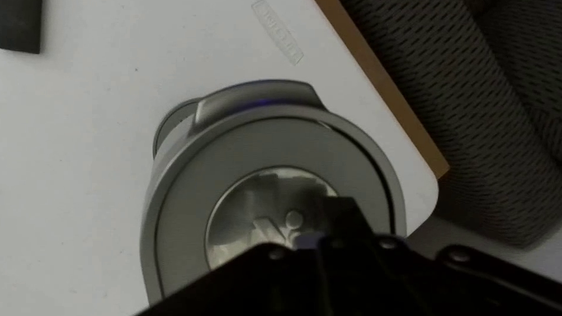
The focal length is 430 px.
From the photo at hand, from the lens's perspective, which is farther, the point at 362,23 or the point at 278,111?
the point at 362,23

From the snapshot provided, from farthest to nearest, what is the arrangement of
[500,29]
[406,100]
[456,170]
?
1. [500,29]
2. [456,170]
3. [406,100]

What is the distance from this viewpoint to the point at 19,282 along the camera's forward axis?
1.503 ft

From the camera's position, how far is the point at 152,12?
0.441 meters

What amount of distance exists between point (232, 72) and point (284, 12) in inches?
3.38

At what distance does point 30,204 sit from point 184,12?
0.259 m

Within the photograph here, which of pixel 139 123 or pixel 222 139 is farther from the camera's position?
pixel 139 123

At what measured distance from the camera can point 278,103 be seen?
17.6 centimetres

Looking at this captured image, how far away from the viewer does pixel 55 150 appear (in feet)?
1.451

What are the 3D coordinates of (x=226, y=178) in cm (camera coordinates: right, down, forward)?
(-2.2, 0.8, 17.8)

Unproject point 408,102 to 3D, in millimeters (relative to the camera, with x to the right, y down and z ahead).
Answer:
(181, -78, 629)

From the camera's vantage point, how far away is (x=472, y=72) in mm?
616

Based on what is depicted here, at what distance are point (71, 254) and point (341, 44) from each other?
38.4cm

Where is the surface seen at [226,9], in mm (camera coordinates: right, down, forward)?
(-58, -155, 460)

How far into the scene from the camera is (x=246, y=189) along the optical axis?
0.589 ft

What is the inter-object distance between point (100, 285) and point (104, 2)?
30.6 cm

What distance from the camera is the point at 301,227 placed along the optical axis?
7.15 inches

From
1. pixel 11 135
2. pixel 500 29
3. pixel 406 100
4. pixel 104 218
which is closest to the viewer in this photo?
pixel 11 135

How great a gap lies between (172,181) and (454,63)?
20.97 inches

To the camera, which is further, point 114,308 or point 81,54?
point 114,308

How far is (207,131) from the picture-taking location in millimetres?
171

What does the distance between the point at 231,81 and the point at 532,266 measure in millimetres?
556

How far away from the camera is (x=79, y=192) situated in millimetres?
456
